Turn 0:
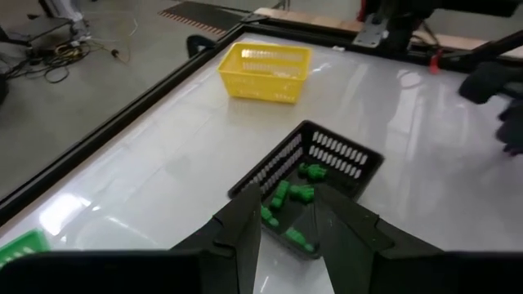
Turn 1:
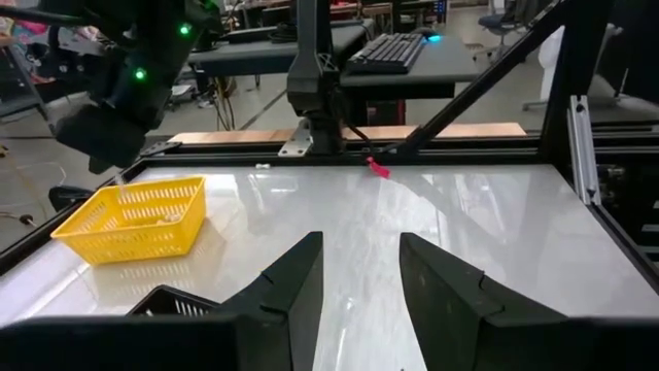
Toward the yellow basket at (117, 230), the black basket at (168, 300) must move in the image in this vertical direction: up.
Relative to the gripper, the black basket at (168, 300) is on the left.
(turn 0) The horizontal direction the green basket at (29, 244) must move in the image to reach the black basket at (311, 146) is right.
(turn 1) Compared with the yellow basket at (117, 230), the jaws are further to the right in the image.
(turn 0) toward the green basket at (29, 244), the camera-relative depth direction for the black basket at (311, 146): closer
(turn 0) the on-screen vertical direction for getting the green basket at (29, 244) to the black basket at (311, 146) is up
